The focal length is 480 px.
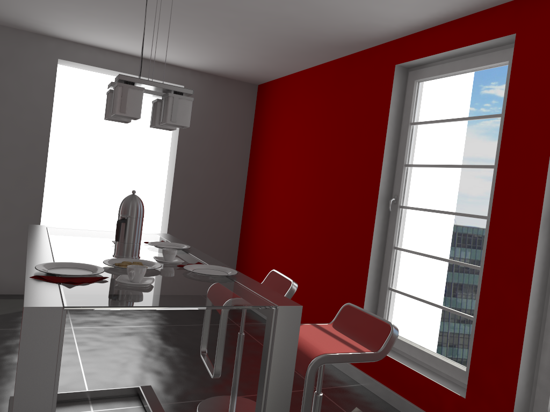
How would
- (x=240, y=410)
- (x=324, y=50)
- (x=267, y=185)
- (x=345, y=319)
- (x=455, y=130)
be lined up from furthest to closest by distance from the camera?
1. (x=267, y=185)
2. (x=324, y=50)
3. (x=455, y=130)
4. (x=240, y=410)
5. (x=345, y=319)

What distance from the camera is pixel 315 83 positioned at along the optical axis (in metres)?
4.57

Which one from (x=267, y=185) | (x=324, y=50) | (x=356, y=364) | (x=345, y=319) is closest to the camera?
(x=345, y=319)

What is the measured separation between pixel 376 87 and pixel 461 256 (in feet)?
4.88

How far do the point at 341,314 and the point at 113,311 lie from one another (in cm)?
301

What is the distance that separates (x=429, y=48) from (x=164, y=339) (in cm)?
306

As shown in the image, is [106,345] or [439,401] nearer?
[439,401]

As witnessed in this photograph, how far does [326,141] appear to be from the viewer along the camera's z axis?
430 centimetres

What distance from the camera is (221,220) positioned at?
572cm

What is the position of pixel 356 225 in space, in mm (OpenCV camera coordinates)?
(650, 152, 3805)

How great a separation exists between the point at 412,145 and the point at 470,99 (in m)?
0.55

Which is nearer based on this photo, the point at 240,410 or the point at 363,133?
the point at 240,410

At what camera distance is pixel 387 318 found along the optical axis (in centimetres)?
357

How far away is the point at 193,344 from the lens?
13.0 feet

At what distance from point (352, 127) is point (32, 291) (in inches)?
122

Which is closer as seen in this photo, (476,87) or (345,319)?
(345,319)

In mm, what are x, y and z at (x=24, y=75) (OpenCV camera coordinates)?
(-2443, -1278, 4655)

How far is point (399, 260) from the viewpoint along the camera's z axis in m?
3.51

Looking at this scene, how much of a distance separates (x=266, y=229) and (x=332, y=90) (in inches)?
67.2

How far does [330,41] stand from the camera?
383cm

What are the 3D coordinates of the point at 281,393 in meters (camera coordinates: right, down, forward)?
(0.02, 0.60, 1.53)

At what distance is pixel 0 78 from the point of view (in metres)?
4.56

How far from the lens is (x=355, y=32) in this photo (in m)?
3.56
